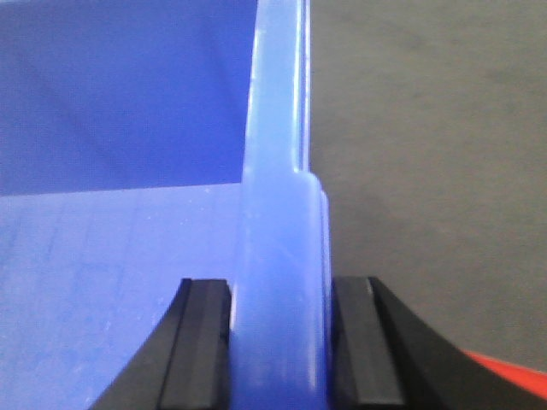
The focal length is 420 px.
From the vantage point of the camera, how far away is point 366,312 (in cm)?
9.6

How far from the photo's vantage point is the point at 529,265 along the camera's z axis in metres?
0.457

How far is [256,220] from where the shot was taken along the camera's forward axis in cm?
11.2

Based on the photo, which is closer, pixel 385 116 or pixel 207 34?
pixel 207 34

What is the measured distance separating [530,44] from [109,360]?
74.5 centimetres

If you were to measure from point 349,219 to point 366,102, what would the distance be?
216 mm

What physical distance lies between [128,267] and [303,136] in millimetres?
211

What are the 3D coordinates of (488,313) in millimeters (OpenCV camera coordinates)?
(219, 125, 433)

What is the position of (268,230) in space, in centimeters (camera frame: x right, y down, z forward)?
(-0.1, 1.0, 10.9)

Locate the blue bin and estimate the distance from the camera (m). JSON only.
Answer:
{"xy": [110, 256], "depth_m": 0.301}

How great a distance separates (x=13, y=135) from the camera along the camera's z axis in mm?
269

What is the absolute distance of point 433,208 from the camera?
1.681 ft

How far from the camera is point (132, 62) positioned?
0.224m

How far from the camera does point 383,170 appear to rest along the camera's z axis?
555 millimetres

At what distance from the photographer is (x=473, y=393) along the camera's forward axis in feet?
0.210

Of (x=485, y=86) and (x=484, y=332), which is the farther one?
(x=485, y=86)

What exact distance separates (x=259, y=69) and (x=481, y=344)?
40.5cm

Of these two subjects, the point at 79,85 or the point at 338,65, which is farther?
the point at 338,65
